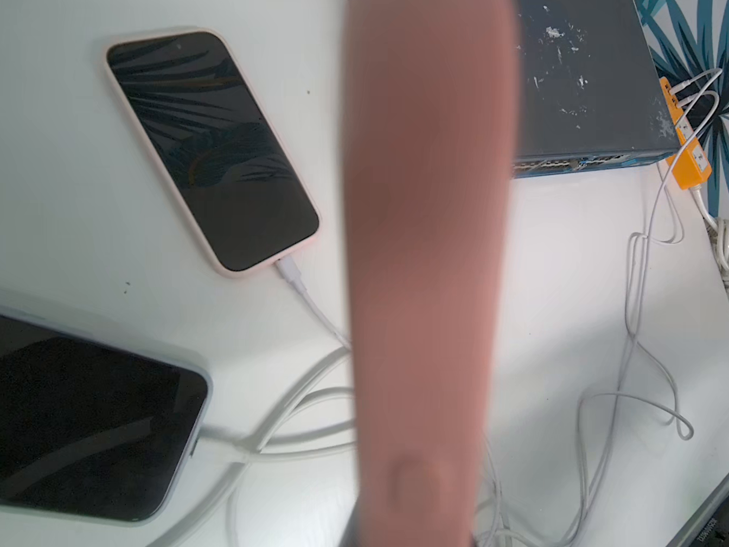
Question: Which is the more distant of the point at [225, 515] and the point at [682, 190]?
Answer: the point at [682, 190]

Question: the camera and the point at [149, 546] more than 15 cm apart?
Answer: yes

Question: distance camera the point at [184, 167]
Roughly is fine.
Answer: 23 cm

